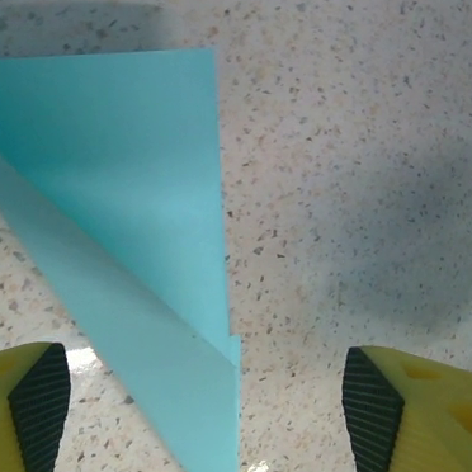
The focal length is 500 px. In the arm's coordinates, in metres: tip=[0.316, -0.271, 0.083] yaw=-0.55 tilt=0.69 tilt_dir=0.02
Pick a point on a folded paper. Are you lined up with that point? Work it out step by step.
Folded paper: pixel (123, 199)
Spot straight below the gripper: (73, 274)
Offset right in the image ≈ 0.017 m
Offset up in the image ≈ 0.022 m
Image right, in the arm's axes = (cos(yaw), sin(yaw)) = (cos(-0.55), sin(-0.55)) = (0.853, -0.523)
Image up, in the arm's axes = (-sin(yaw), cos(yaw)) = (0.523, 0.853)
Move = offset right * image right + offset up * image up = 0.017 * (0.853, -0.523) + 0.022 * (0.523, 0.853) = (0.026, 0.010) m
Target = tip + move = (0.316, -0.271) + (0.026, 0.010) = (0.342, -0.261) m
Distance to move = sqrt(0.026^2 + 0.010^2) = 0.028 m
Lined up (within 0.02 m)? 0.028 >= 0.02, so no
